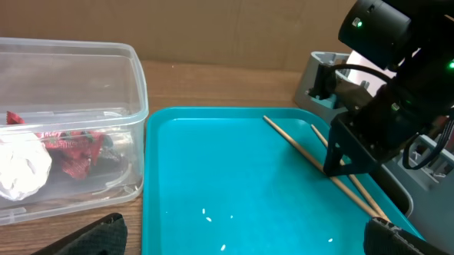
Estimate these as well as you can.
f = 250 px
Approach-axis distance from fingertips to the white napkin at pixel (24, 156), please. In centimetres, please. 12.3 cm
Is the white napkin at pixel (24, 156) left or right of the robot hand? left
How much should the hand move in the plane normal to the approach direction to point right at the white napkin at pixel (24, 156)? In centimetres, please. left by 20.0 cm, down by 4.0 cm
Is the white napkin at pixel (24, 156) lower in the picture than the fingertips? no
